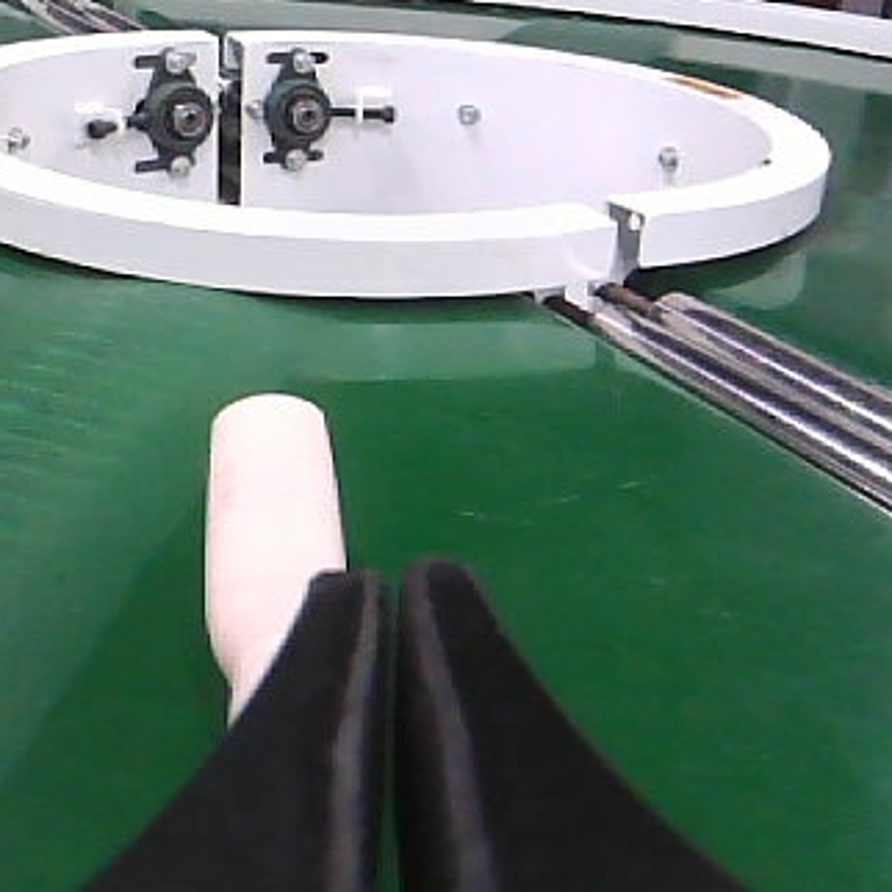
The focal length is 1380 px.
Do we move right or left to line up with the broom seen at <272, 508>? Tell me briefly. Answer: Confirmed: left.
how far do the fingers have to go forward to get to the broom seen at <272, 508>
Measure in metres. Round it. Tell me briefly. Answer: Close to 0.25 meters.
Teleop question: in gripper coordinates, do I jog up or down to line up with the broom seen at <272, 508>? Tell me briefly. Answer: It's down in the gripper's frame.
